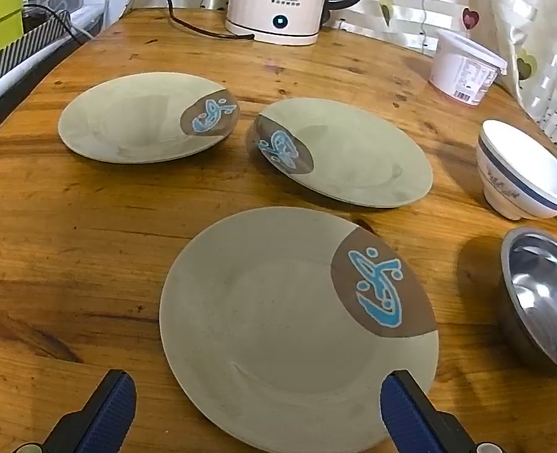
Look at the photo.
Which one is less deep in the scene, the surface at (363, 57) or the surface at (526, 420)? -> surface at (526, 420)
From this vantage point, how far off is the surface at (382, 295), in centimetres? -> 21.3
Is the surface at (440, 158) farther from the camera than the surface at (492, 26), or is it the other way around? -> surface at (492, 26)
